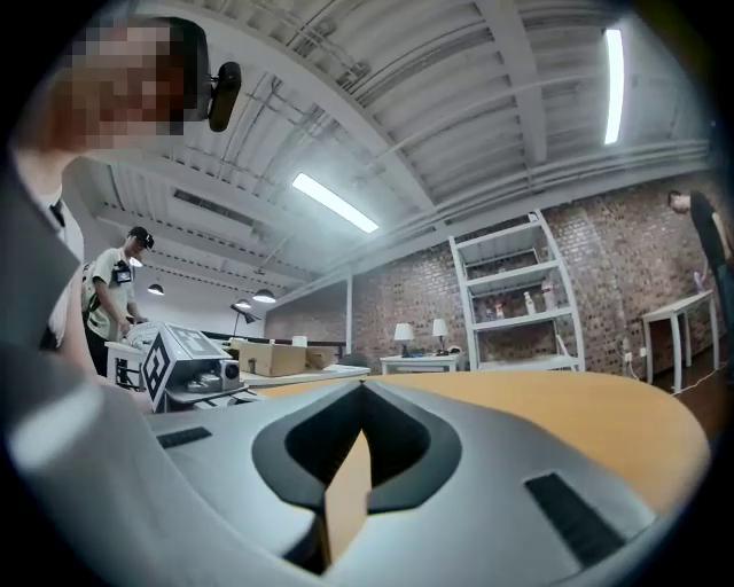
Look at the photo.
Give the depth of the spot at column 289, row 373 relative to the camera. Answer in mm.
Roughly 700 mm.
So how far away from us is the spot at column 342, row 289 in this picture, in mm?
Roughly 3731 mm.
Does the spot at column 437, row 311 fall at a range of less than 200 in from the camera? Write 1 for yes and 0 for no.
1
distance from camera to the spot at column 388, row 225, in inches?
Roughly 115.1 in.
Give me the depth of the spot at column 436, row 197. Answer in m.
Roughly 2.343 m.
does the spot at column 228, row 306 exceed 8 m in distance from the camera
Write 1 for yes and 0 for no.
0
